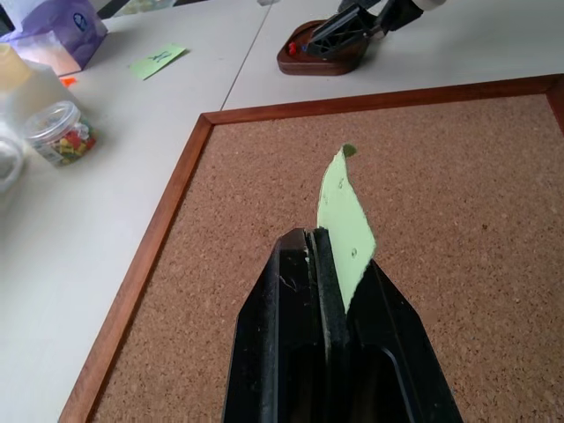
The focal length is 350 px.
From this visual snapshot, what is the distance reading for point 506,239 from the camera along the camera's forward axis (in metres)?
0.18

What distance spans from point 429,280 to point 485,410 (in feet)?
0.20

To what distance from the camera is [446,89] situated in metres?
0.27

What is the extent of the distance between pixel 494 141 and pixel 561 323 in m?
0.12

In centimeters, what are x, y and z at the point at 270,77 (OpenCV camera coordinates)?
(-1.1, -14.1, 36.1)

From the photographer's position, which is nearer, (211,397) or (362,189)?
(211,397)

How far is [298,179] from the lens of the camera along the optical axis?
251mm

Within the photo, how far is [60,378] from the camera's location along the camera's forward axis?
20.5 centimetres

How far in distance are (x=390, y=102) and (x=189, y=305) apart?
214 mm

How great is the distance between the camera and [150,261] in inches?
9.35

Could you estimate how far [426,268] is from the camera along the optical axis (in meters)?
0.19

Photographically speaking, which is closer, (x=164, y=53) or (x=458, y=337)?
(x=458, y=337)

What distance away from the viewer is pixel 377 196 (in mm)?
224

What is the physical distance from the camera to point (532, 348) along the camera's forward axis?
0.15m

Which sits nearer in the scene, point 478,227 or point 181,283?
point 478,227

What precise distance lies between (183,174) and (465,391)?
23.8cm

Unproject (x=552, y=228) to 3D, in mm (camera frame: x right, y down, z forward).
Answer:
(144, 8, 182)

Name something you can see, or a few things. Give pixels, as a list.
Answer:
- green note (345, 220)
